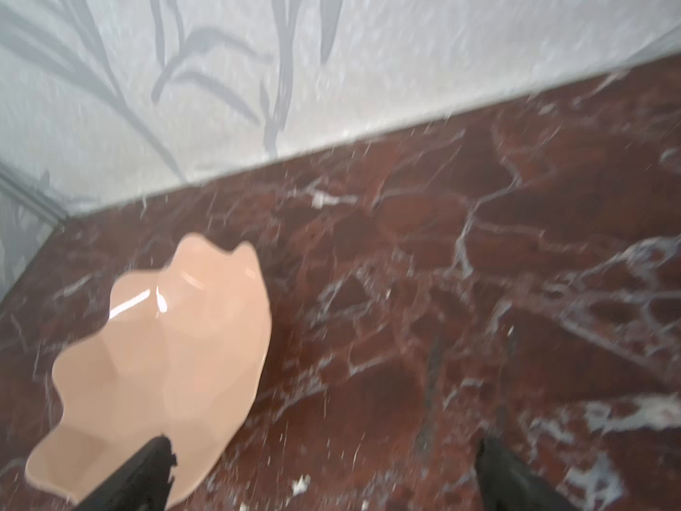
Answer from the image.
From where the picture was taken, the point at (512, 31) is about 38.8 centimetres away.
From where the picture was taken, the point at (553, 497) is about 7.0 centimetres away.
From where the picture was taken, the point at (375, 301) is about 30.8 centimetres away.
